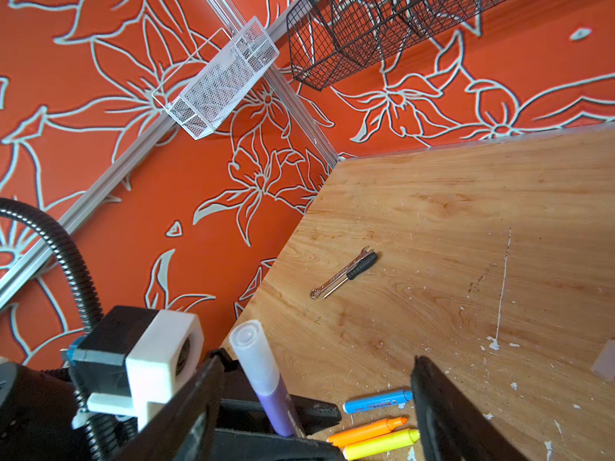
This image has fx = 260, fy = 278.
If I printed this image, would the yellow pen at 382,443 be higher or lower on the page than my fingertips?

lower

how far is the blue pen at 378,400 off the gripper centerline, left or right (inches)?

right 3.5 inches

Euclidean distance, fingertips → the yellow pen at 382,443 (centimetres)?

33.1 centimetres

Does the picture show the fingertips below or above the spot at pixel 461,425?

above

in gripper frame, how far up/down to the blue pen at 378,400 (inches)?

down 11.3 inches

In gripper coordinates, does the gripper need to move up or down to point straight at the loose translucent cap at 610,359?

down

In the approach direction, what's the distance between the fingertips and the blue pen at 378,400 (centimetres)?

15.8 centimetres

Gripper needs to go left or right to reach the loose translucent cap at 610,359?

right

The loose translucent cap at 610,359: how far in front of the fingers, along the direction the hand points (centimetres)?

10.9 centimetres

